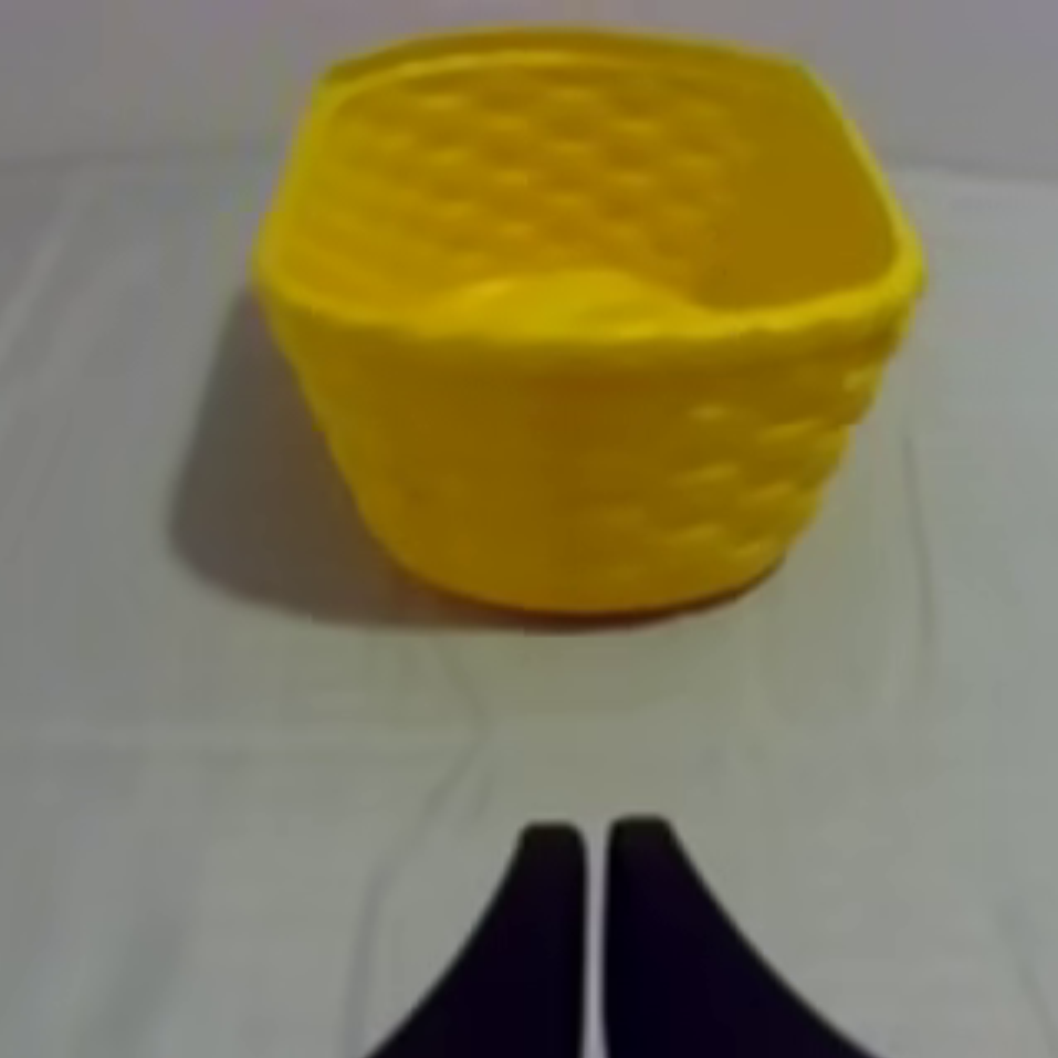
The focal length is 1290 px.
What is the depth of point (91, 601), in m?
0.402
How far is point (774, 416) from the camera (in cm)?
34.2
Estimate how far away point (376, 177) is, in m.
0.466
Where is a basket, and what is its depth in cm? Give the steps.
Pixel: (595, 499)
Opposite edges: (266, 323), (907, 323)
Span in pixels = 907 - 266 = 641 px
Actual span: about 17.7 cm
Depth = focal length * actual span / span in pixels = 1290 * 17.7 / 641 = 35.6 cm
